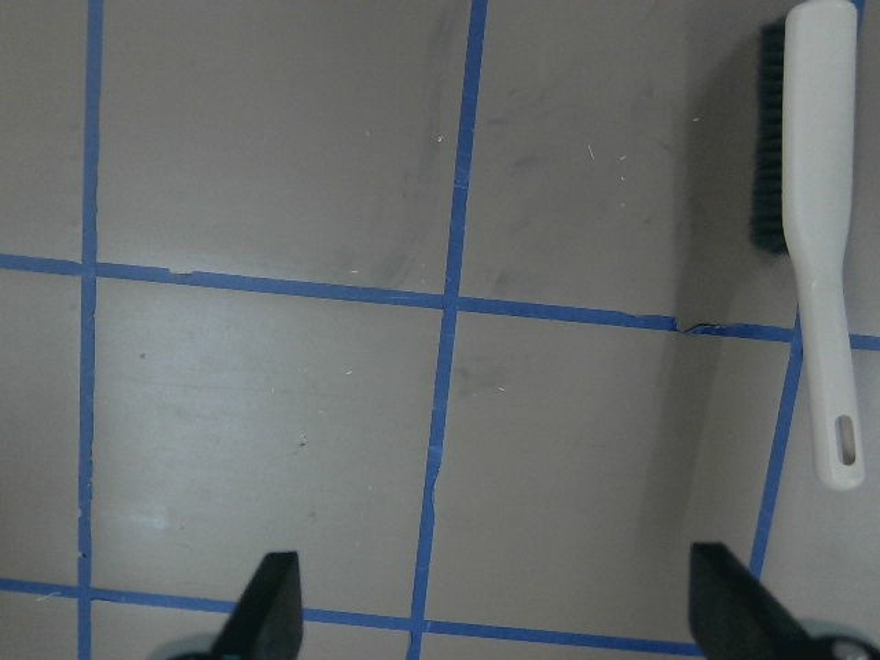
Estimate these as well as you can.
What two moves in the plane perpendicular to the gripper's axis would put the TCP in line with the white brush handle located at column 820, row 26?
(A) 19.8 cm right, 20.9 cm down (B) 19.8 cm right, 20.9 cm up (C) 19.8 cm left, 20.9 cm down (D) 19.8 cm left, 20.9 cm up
(B) 19.8 cm right, 20.9 cm up

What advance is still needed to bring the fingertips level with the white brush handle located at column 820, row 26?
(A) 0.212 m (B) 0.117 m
(A) 0.212 m

